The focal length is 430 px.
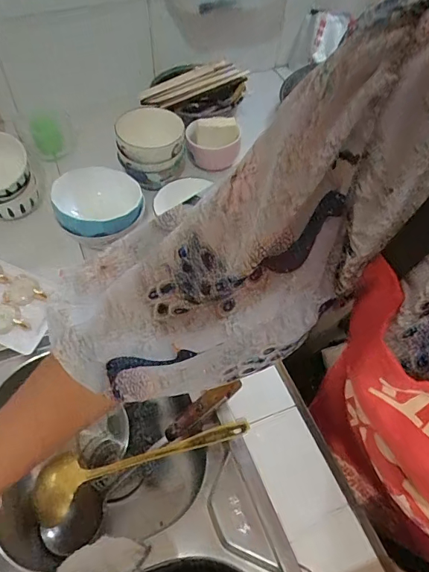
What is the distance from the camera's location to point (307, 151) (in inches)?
9.25

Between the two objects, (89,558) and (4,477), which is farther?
(89,558)

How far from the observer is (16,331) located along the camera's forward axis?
0.635m

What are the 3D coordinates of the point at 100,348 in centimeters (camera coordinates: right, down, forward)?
(-8.9, 4.9, 33.9)

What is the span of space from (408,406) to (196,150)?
666 millimetres

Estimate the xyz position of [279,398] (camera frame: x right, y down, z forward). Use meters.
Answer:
(0.090, 0.154, 0.597)

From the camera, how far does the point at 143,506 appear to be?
668 millimetres

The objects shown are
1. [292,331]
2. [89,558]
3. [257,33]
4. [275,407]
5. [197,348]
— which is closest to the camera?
[197,348]

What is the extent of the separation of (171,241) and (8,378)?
0.420 m

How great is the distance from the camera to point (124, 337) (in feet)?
1.130

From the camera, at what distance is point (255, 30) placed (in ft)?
3.131

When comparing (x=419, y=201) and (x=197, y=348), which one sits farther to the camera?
(x=197, y=348)

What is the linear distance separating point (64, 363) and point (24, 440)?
9.3 centimetres

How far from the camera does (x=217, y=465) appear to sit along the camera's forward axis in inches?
22.19

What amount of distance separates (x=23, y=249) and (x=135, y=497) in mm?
517

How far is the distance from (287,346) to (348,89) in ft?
0.718

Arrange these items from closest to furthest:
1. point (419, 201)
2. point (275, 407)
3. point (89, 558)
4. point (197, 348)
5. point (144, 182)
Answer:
point (419, 201), point (197, 348), point (89, 558), point (275, 407), point (144, 182)

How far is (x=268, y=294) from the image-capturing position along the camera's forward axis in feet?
0.998

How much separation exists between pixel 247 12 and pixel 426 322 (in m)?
0.868

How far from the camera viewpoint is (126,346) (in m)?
0.335

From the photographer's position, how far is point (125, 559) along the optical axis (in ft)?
1.628

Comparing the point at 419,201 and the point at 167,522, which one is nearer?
the point at 419,201

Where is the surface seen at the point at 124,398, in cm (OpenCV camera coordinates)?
(-7.3, 9.1, 35.4)
